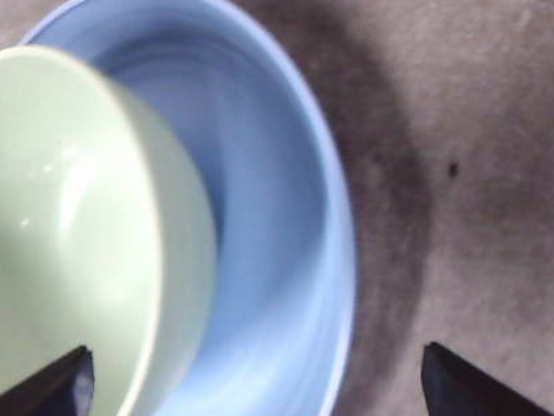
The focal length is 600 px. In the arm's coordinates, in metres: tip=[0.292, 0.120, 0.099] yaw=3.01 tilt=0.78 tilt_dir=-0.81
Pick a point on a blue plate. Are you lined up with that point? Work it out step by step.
Blue plate: at (320, 301)
Going straight down, the gripper lands at: (402, 337)
Offset right in the image: about -0.023 m
Offset up in the image: about 0.010 m
Image right, in the arm's axes = (cos(yaw), sin(yaw)) = (cos(3.01), sin(3.01)) = (-0.991, 0.131)
Image up, in the arm's axes = (-sin(yaw), cos(yaw)) = (-0.131, -0.991)
Move = offset right * image right + offset up * image up = -0.023 * (-0.991, 0.131) + 0.010 * (-0.131, -0.991) = (0.021, -0.013) m
New position = tip + move = (0.292, 0.120) + (0.021, -0.013) = (0.313, 0.107) m
Distance to move = sqrt(0.021^2 + (-0.013)^2) = 0.025 m
Lined up (within 0.02 m)? 0.025 >= 0.02, so no
